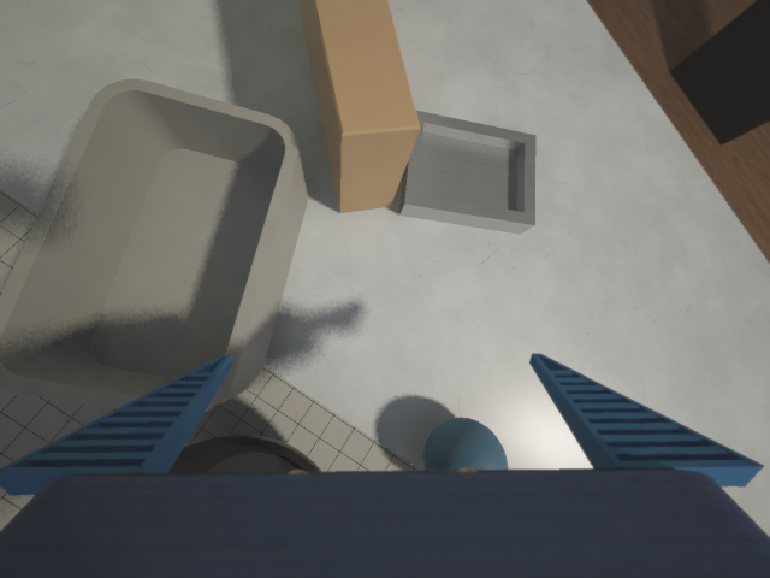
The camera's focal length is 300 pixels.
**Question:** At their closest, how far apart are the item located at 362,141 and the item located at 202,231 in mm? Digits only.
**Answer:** 17

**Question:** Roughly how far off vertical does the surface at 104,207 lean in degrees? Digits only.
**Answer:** 0

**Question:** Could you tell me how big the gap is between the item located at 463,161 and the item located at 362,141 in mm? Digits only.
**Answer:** 6

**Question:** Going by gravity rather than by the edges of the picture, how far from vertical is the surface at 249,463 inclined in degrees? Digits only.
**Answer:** 90

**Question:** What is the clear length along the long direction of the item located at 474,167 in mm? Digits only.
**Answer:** 67

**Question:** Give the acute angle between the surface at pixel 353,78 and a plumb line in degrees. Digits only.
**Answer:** 90

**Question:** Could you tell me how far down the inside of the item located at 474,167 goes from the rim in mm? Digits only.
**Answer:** 8

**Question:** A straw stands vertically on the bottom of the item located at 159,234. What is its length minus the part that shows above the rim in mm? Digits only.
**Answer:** 40

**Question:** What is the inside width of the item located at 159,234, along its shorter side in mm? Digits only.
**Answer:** 75

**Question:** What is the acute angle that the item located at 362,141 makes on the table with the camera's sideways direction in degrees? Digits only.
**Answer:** 78

